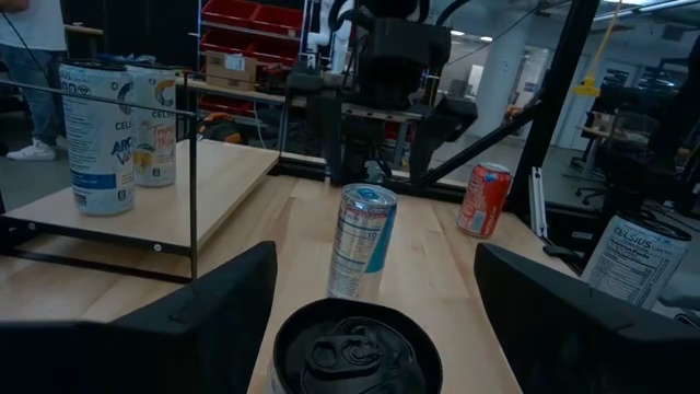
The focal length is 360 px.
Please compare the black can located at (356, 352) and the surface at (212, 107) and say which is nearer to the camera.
black can located at (356, 352)
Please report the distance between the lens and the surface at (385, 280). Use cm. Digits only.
44.1
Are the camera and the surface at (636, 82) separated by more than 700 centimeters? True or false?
false
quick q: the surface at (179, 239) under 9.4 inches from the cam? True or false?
false
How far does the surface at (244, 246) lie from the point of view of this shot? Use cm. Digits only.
45.7
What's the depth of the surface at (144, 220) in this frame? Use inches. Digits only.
15.3
